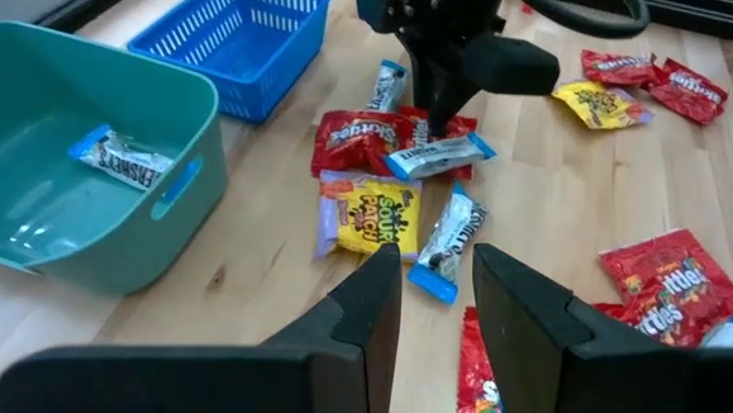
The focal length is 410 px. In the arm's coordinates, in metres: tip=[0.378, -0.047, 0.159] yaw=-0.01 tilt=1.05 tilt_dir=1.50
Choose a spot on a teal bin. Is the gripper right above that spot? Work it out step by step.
Teal bin: pixel (52, 101)
Going straight down, the gripper lands at: (387, 401)
Gap right in the image ≈ -0.273 m
Gap up in the image ≈ 0.201 m
Image right, in the arm's axes = (cos(yaw), sin(yaw)) = (cos(-0.01), sin(-0.01)) = (1.000, -0.010)
Image up, in the arm's axes = (-sin(yaw), cos(yaw)) = (0.010, 1.000)
Move = gap right * image right + gap up * image up = -0.273 * (1.000, -0.010) + 0.201 * (0.010, 1.000) = (-0.271, 0.204) m
New position = tip + move = (0.378, -0.047) + (-0.271, 0.204) = (0.107, 0.157) m
Length of the move = sqrt((-0.271)^2 + 0.204^2) = 0.339 m
Lined up (within 0.02 m)? 0.339 >= 0.02, so no
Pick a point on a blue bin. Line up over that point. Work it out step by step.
Blue bin: pixel (241, 33)
Going straight down, the gripper lands at: (387, 401)
Gap right in the image ≈ -0.161 m
Gap up in the image ≈ 0.334 m
Image right, in the arm's axes = (cos(yaw), sin(yaw)) = (cos(-0.01), sin(-0.01)) = (1.000, -0.010)
Image up, in the arm's axes = (-sin(yaw), cos(yaw)) = (0.010, 1.000)
Move = gap right * image right + gap up * image up = -0.161 * (1.000, -0.010) + 0.334 * (0.010, 1.000) = (-0.158, 0.336) m
New position = tip + move = (0.378, -0.047) + (-0.158, 0.336) = (0.220, 0.289) m
Length of the move = sqrt((-0.158)^2 + 0.336^2) = 0.371 m
Already lined up (within 0.02 m)? 0.371 >= 0.02, so no
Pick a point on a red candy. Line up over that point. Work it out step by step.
Red candy: pixel (682, 89)
Going straight down, the gripper lands at: (387, 401)
Gap right in the image ≈ 0.292 m
Gap up in the image ≈ 0.288 m
Image right, in the arm's axes = (cos(yaw), sin(yaw)) = (cos(-0.01), sin(-0.01)) = (1.000, -0.010)
Image up, in the arm's axes = (-sin(yaw), cos(yaw)) = (0.010, 1.000)
Move = gap right * image right + gap up * image up = 0.292 * (1.000, -0.010) + 0.288 * (0.010, 1.000) = (0.295, 0.285) m
New position = tip + move = (0.378, -0.047) + (0.295, 0.285) = (0.673, 0.238) m
Length of the move = sqrt(0.295^2 + 0.285^2) = 0.410 m
Already lined up (within 0.02 m)? 0.410 >= 0.02, so no
